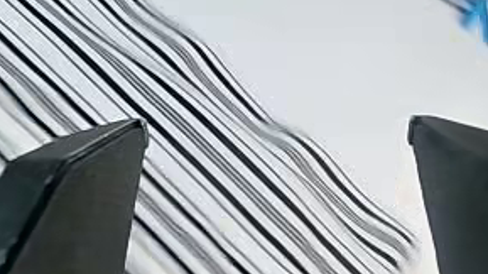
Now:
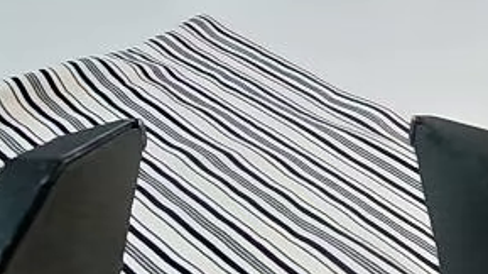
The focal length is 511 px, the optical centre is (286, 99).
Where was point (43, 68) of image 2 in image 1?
out of view
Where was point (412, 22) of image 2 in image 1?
out of view
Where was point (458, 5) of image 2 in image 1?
out of view
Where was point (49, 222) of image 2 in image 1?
on the gripper
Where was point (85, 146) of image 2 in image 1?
on the gripper
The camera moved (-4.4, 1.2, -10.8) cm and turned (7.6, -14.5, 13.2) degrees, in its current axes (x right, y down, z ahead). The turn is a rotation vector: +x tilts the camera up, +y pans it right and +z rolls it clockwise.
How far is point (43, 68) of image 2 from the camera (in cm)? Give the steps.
Match in image 1: out of view, so can't triangulate
Depth by eye ≈ 34.2 cm
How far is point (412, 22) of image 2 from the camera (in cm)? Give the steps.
Match in image 1: out of view, so can't triangulate
Depth by eye ≈ 49.4 cm
